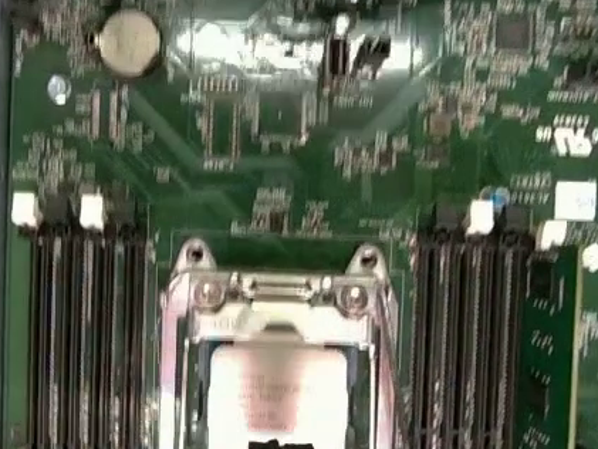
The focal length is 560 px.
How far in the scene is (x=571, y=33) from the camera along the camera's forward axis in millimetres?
190

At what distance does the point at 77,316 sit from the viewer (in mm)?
175

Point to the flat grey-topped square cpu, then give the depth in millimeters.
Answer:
(277,397), 173 millimeters

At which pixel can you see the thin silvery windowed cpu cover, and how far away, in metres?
(277, 324), 0.175 metres

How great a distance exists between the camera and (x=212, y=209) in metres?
0.18

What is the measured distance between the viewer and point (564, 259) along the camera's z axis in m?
0.16

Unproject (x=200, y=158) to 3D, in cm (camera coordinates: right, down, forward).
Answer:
(-3.2, -2.1, 18.1)

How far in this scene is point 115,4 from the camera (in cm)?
18.0

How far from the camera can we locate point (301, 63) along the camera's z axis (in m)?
0.18

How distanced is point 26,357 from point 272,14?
137 millimetres

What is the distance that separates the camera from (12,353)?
0.17 m

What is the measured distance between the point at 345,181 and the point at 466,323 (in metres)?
0.06

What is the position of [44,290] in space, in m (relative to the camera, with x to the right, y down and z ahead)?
(-0.082, 0.021, 0.173)

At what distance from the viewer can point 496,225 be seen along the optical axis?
0.17m

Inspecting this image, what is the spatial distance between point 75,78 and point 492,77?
0.14 m

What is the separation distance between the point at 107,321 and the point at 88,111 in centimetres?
6.9
